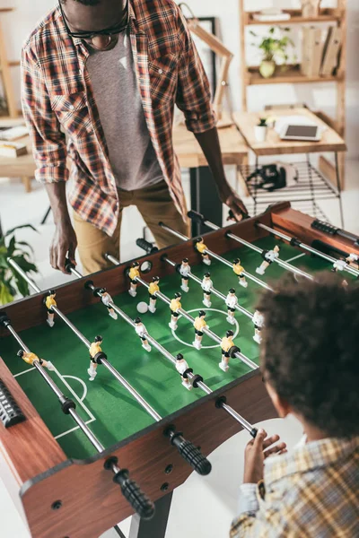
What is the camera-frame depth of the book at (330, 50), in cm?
426.2
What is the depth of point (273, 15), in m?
4.074
